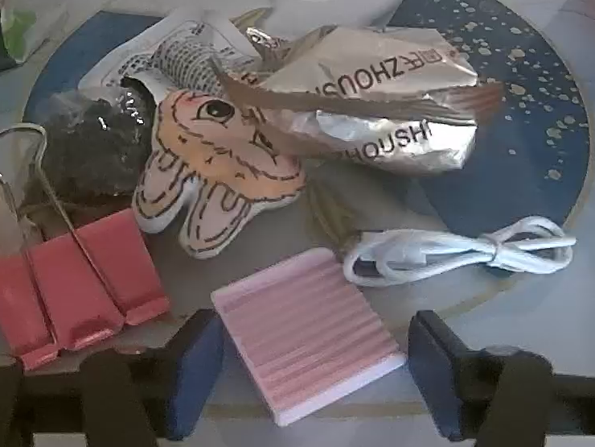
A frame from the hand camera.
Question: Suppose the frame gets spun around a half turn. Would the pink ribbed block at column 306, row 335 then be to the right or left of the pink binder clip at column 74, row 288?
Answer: left

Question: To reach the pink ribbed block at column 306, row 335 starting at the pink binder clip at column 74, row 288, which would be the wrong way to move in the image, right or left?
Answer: left

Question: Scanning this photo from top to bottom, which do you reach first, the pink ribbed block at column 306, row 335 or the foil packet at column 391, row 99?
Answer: the foil packet

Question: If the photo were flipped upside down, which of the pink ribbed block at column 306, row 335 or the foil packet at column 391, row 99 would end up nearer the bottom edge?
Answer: the foil packet

